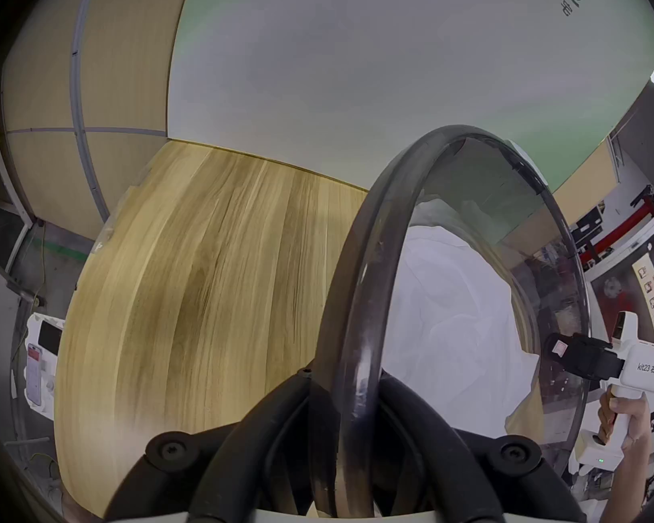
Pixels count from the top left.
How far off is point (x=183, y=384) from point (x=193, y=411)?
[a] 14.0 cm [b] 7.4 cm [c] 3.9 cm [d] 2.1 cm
[c] 3.9 cm

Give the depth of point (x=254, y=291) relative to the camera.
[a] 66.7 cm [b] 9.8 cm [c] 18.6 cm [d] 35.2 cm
[d] 35.2 cm

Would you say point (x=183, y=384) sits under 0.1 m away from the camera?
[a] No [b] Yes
[a] No

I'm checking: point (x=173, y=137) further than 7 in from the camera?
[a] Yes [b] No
[a] Yes

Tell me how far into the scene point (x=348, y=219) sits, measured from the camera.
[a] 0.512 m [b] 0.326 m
[a] 0.512 m

